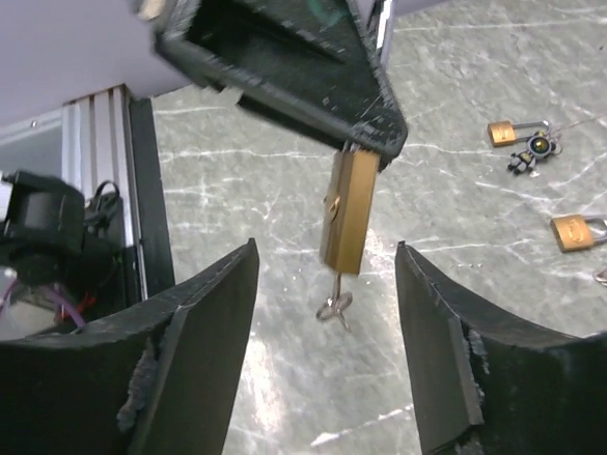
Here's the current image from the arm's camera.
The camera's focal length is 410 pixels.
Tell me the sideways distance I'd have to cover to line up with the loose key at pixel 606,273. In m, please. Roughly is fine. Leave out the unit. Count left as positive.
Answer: -0.28
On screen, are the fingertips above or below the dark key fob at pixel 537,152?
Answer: below
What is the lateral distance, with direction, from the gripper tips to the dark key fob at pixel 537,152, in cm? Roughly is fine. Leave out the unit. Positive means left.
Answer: -23
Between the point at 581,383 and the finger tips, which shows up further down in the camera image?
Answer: the point at 581,383
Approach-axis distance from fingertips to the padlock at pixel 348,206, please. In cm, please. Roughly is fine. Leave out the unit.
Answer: 1
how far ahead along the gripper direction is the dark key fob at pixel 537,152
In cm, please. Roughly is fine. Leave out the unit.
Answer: 27
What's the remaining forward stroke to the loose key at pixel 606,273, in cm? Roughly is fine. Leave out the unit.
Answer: 13
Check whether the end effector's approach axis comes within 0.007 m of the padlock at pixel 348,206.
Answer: no
